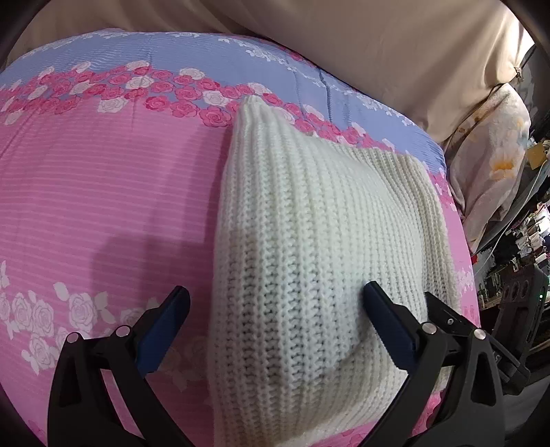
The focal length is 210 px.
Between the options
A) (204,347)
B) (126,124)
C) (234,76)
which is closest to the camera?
(204,347)

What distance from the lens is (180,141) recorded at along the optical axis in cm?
15.6

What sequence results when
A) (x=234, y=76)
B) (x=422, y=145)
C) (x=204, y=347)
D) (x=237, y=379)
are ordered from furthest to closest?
(x=422, y=145) > (x=234, y=76) > (x=204, y=347) > (x=237, y=379)

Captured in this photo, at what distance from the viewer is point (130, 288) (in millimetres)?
99

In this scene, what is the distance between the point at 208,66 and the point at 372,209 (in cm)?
27.9

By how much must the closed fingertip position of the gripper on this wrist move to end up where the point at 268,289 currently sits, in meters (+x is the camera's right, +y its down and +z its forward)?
(-0.003, -0.006, -0.038)

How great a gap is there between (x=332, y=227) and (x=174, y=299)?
0.090 meters

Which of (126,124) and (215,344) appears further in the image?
(126,124)

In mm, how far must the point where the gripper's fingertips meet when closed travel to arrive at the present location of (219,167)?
97

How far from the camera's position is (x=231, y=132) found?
0.185 metres

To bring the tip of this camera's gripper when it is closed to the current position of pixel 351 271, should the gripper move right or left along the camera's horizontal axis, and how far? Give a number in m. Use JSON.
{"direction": "right", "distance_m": 0.041}

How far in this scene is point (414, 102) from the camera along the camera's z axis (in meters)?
0.408

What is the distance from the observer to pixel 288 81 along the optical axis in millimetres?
282

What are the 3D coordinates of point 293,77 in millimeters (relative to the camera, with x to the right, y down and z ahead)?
(32, -253, 297)

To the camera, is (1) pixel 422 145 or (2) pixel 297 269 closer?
(2) pixel 297 269

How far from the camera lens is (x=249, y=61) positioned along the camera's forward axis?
261 mm

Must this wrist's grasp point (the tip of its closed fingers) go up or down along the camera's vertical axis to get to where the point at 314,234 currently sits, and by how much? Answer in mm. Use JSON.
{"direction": "up", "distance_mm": 30}

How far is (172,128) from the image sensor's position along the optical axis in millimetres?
159

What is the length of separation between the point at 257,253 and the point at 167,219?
0.070 meters

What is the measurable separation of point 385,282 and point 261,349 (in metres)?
0.081

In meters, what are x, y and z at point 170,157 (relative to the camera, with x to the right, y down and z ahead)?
(-0.082, -0.053, 0.146)

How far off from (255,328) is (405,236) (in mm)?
127

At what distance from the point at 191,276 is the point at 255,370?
67mm

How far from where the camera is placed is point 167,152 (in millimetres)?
147

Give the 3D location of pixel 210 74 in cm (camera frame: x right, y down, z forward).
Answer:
(-8.6, -20.0, 21.8)

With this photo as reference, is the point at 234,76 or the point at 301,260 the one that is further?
the point at 234,76

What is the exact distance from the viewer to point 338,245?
10.9cm
